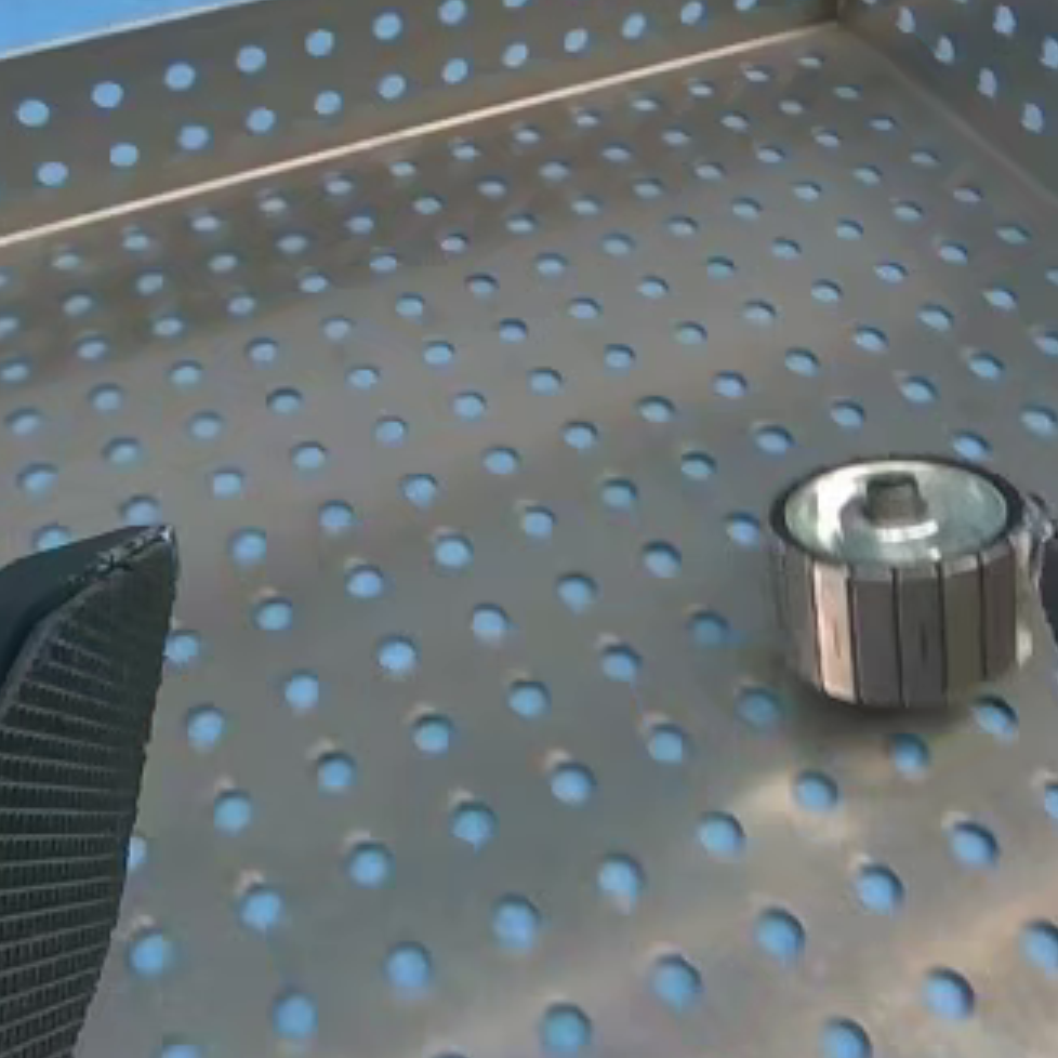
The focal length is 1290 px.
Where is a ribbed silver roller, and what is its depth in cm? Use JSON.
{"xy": [903, 559], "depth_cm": 18.1}
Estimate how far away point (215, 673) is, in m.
0.21
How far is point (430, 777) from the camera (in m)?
0.19
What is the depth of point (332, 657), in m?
0.21
